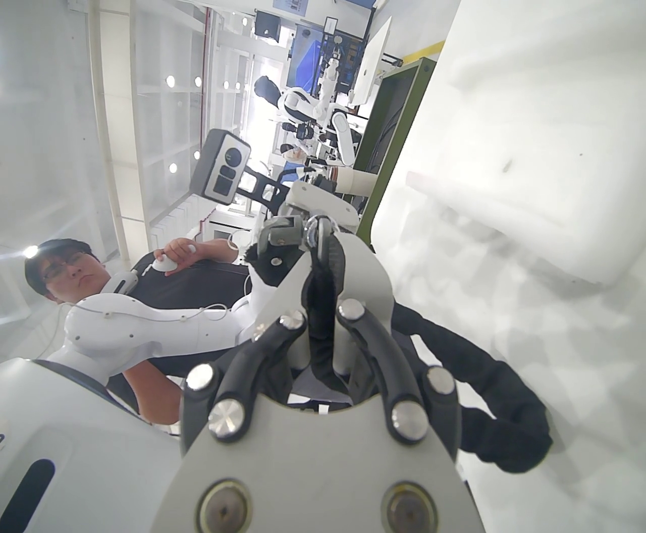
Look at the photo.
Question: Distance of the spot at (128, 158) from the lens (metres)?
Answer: 4.521

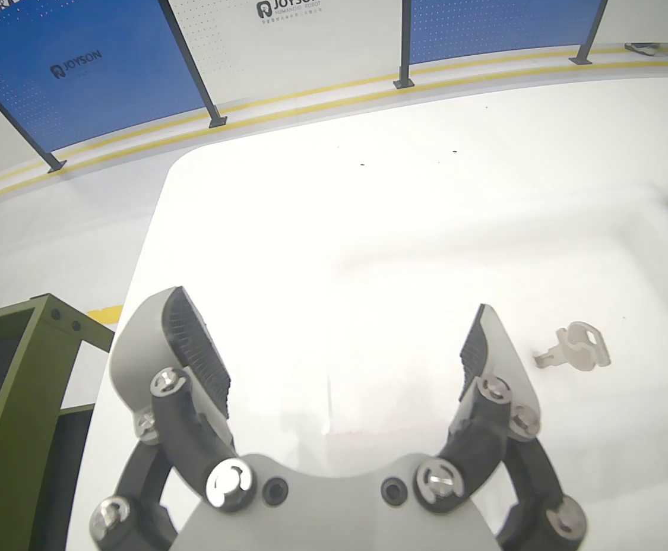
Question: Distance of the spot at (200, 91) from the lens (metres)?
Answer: 2.119

